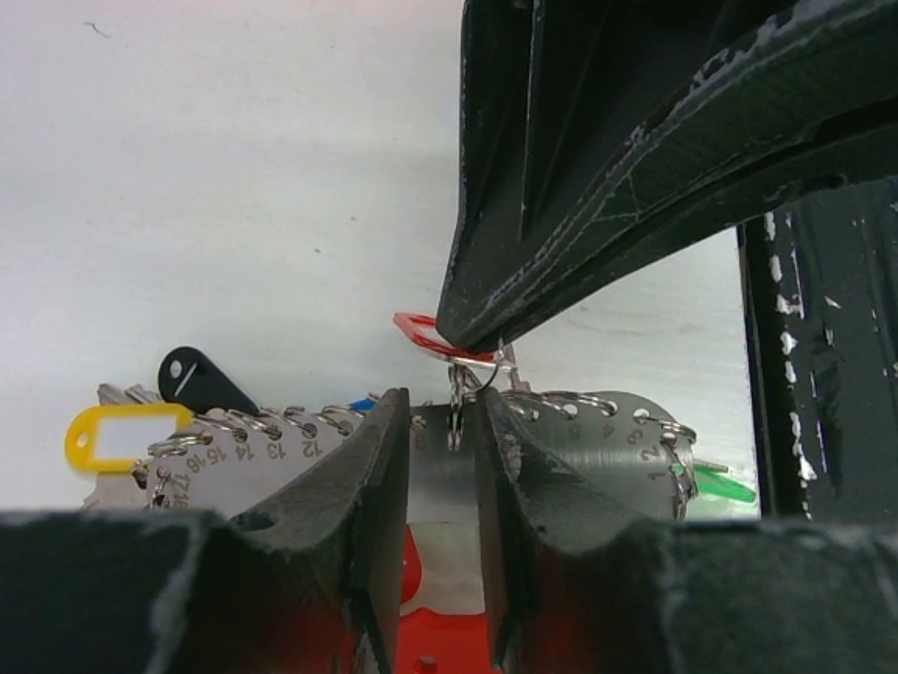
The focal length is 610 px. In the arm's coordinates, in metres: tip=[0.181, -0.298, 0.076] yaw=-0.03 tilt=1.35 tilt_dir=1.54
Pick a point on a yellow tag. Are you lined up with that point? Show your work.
Yellow tag: pixel (109, 438)
Where the gripper would land if lowered straight down: (440, 399)
Gap right in the picture ≈ -0.109 m
Gap up in the picture ≈ 0.006 m (measured parallel to the ground, though from here the point appears below the landing spot)
Picture right, in the arm's axes = (cos(yaw), sin(yaw)) = (cos(-0.03), sin(-0.03)) = (1.000, -0.030)
Picture up, in the arm's axes = (-sin(yaw), cos(yaw)) = (0.030, 1.000)
Move = gap right × picture right + gap up × picture up = -0.109 × (1.000, -0.030) + 0.006 × (0.030, 1.000) = (-0.109, 0.009) m
New position = tip + move = (0.181, -0.298) + (-0.109, 0.009) = (0.072, -0.289) m
Length of the move = √((-0.109)² + 0.009²) = 0.109 m
Lined up (within 0.02 m)? 0.109 ≥ 0.02, so no
